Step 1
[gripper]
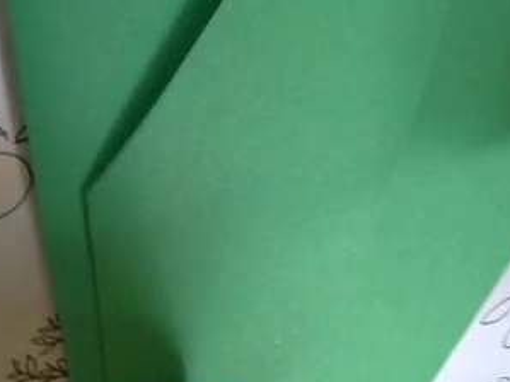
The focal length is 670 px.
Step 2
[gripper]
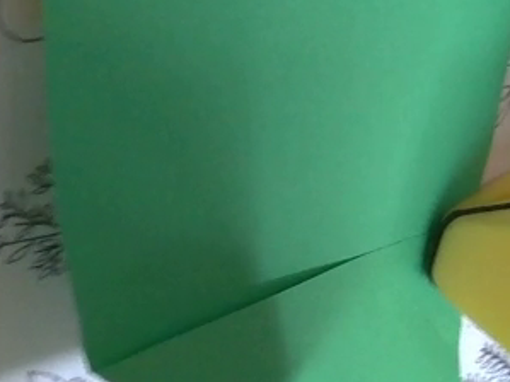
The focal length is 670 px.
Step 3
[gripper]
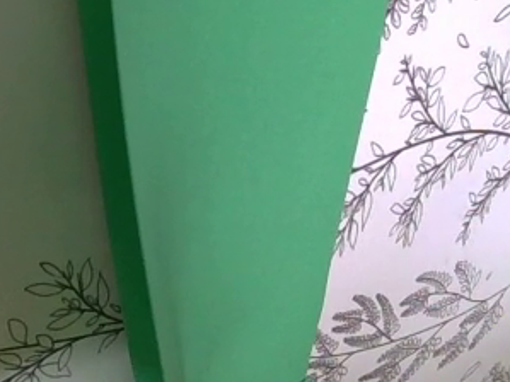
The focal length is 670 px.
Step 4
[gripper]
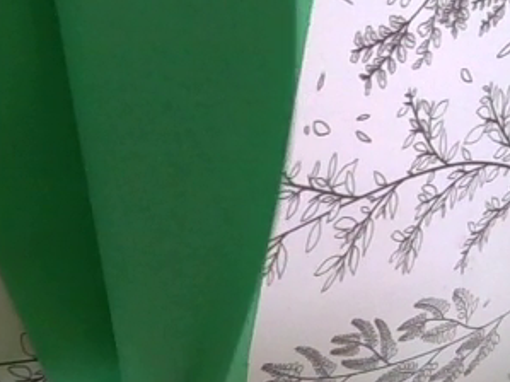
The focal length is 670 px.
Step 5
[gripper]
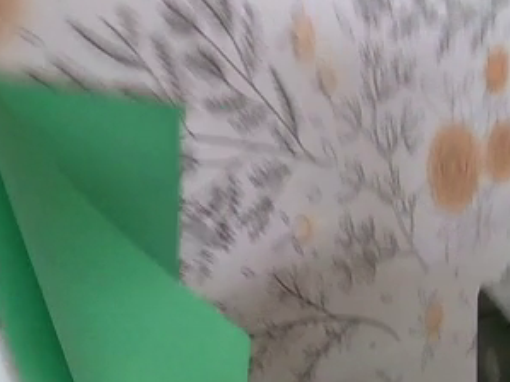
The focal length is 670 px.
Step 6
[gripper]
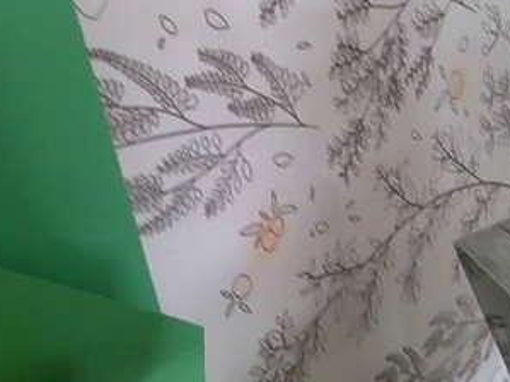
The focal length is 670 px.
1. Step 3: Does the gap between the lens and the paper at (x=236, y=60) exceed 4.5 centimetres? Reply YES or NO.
YES.
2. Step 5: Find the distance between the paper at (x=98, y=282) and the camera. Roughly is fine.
Depth: 15 centimetres.
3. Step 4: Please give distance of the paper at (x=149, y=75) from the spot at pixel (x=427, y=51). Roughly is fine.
Close to 10 centimetres.
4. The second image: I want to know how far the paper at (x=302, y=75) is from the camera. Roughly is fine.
Estimated at 10 centimetres.
